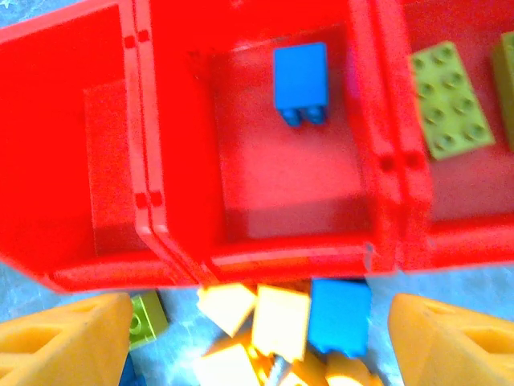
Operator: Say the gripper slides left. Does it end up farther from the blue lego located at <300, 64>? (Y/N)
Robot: Y
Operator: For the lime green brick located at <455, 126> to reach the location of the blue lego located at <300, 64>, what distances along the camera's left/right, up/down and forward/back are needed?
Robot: 3.4 in to the left, then 1.6 in up, then 0.6 in forward
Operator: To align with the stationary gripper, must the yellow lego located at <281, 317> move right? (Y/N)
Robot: N
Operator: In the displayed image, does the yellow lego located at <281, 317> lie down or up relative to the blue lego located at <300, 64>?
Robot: Down
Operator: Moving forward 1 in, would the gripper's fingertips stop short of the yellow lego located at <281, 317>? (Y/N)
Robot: Y
